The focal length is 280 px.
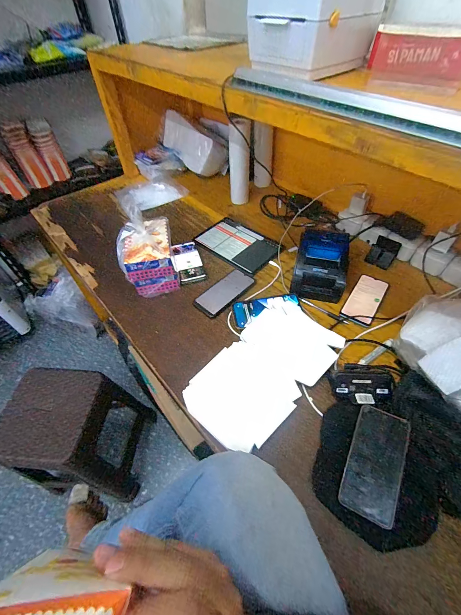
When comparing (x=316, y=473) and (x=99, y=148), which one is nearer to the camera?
(x=316, y=473)

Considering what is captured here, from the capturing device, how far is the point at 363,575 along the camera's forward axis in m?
0.371

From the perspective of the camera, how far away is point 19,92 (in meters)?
1.211

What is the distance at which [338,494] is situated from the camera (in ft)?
1.407

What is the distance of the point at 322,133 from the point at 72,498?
0.958 metres

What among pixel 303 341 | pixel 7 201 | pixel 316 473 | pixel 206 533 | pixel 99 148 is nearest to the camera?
pixel 206 533

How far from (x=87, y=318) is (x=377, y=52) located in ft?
4.952

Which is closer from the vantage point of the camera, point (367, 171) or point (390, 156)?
point (390, 156)

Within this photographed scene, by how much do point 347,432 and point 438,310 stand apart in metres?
0.279

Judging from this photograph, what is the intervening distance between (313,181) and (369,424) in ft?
2.588

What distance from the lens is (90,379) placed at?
904 mm

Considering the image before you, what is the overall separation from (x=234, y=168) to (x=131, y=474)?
1200 mm

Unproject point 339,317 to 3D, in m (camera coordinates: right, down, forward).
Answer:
(0.259, 0.024, 0.657)

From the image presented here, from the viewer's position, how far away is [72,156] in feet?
5.293

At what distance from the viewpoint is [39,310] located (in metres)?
1.442

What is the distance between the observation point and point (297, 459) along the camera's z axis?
1.581 ft

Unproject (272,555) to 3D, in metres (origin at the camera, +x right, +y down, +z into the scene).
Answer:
(0.048, 0.287, 0.318)

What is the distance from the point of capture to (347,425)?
19.03 inches

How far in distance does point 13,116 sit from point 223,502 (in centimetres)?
173.3

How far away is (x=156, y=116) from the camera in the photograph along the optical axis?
1.051 meters

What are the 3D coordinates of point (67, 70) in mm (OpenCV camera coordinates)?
(-778, -1131, 1314)

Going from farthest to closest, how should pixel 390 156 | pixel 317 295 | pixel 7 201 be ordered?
pixel 7 201
pixel 317 295
pixel 390 156

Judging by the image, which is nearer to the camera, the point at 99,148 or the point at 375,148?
the point at 375,148
